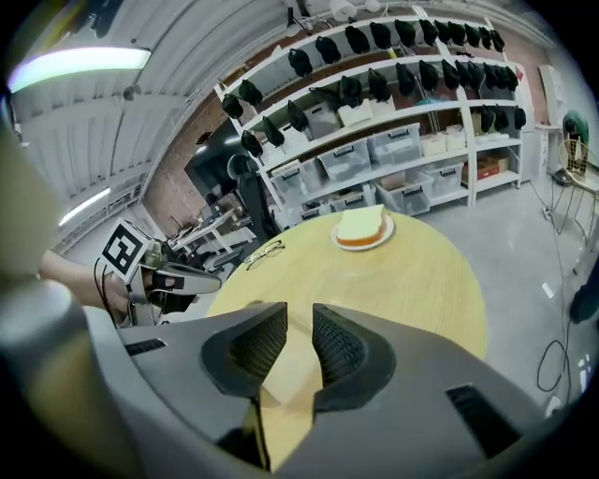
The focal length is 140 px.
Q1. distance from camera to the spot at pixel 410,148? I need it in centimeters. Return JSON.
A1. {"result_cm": 87.1}

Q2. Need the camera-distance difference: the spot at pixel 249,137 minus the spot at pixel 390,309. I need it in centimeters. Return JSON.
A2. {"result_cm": 87.2}

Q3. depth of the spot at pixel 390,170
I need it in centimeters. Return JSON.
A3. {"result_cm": 101.2}

